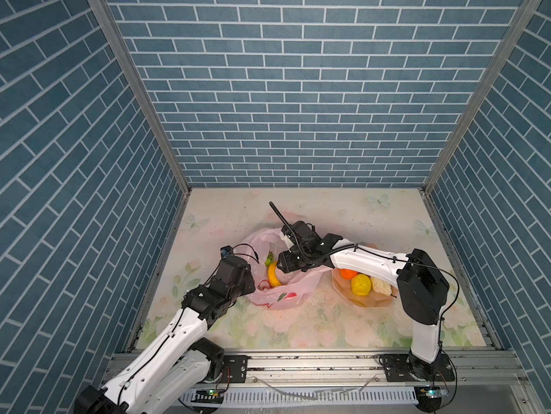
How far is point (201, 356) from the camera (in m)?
0.633
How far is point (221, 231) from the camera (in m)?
1.076
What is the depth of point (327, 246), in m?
0.642
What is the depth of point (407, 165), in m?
1.179
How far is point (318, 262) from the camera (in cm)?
65.3
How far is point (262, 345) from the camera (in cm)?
79.8
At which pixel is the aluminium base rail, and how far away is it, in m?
(273, 380), 0.742 m
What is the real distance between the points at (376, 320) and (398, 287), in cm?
42.2
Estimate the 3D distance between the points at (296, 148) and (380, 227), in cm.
50.1
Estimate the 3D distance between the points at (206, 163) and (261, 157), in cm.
25.7
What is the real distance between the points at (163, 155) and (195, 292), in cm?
74.6
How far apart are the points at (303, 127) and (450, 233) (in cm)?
78.6
